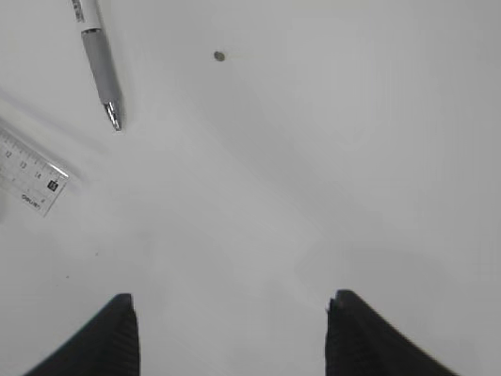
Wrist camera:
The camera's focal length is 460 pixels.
<question>Imagine a barrier running down the right edge of the frame. Which would be nearer to it sideways, the ruler @ x=23, y=171 or the grey pen @ x=103, y=52?</question>
<answer>the grey pen</answer>
<question>Before grasping, the arm should get the ruler @ x=23, y=171 into the image centre. Should the camera yaw right or left?</question>
<answer>left</answer>
<question>If objects in the photo were listed from top to bottom, which of the grey pen @ x=103, y=52 or the ruler @ x=23, y=171 would come earlier?</question>
<answer>the grey pen</answer>
